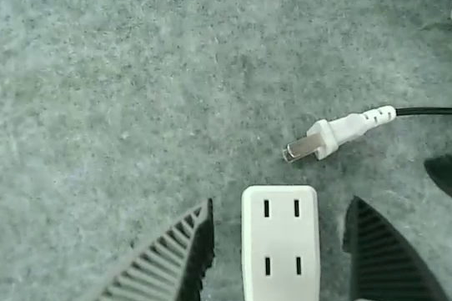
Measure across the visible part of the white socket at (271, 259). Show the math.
Physical size ≈ 3.0 cm
Edge pixels: (241, 259), (319, 259)
Size in the image = 319 - 241 = 78 px
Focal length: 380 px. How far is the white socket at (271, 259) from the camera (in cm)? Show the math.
Distance from the camera = focal length × physical size / size in the image = 380 × 3.0 / 78 = 14.6 cm
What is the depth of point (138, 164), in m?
0.17
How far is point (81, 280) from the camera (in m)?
0.15
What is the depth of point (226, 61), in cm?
18.5
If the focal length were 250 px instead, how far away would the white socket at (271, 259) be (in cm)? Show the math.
Distance from the camera = focal length × physical size / size in the image = 250 × 3.0 / 78 = 9.6 cm
